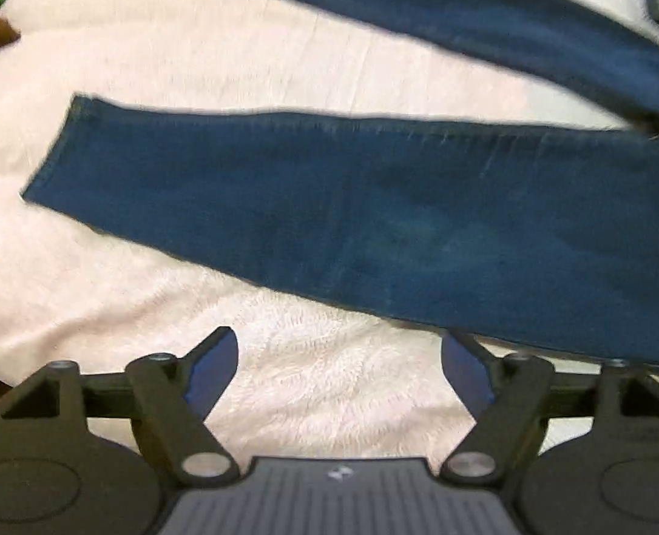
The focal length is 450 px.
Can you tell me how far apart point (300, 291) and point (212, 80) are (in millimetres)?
243

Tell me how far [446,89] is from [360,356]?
270 millimetres

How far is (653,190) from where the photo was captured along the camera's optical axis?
0.352m

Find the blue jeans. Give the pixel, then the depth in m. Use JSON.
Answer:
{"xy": [413, 218], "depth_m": 0.354}

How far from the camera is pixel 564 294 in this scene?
1.077 feet

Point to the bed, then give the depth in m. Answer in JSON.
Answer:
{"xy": [292, 387], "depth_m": 0.313}

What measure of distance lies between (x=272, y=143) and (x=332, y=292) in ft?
0.466

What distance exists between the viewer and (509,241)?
0.347m

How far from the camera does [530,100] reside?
0.405 meters

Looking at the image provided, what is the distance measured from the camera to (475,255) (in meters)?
0.345

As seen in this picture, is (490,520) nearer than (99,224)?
Yes

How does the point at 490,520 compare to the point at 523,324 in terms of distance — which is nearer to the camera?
the point at 490,520

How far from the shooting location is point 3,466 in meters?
0.055

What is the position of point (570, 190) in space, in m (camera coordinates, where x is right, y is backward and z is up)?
(0.213, -0.361, 0.066)

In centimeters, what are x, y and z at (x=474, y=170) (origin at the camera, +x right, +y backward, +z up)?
(12.4, -37.3, 8.2)

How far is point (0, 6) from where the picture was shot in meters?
0.543

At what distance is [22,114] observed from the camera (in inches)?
16.78

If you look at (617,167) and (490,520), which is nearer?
(490,520)

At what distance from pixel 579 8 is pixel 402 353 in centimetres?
50.8
